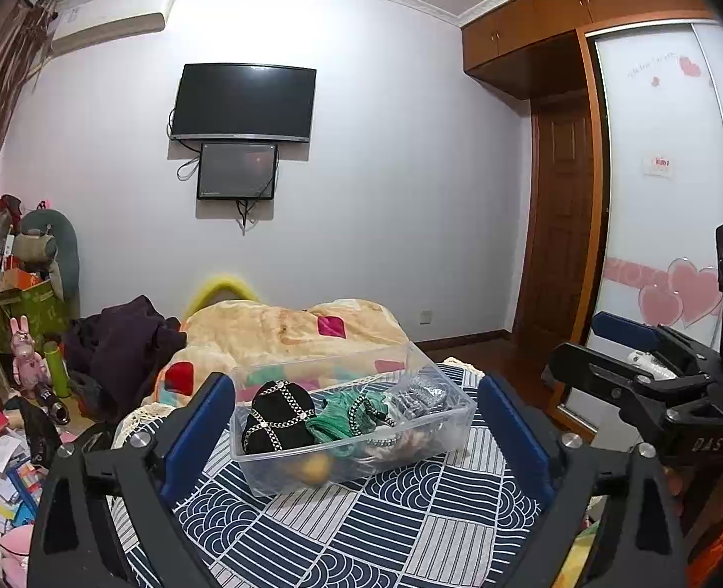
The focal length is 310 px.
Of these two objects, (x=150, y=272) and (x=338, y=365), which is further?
(x=150, y=272)

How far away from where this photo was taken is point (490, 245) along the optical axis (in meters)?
2.172

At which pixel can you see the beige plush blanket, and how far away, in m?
[296,332], 0.855 m

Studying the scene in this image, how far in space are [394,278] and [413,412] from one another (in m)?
1.633

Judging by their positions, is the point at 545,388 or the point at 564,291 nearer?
the point at 545,388

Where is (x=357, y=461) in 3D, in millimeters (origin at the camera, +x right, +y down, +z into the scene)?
(-3, 169, 279)

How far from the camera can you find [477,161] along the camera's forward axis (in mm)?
1942

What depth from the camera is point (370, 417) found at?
0.323 metres

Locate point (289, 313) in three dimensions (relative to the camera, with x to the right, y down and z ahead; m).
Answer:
(-0.221, 0.061, 0.924)

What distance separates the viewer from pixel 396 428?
0.279 m

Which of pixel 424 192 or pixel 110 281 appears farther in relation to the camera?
pixel 424 192

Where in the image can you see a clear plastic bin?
(351, 436)

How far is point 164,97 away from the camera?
1123 millimetres

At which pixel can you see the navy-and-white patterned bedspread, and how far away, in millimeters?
(356, 541), 216 millimeters

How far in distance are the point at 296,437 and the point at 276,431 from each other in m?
0.022

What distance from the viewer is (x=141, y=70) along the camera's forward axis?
1.005 meters

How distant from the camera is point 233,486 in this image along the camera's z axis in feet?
0.872

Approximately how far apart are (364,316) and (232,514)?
80.0cm

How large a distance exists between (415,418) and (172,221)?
1550 millimetres

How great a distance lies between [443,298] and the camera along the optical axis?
2.126 meters
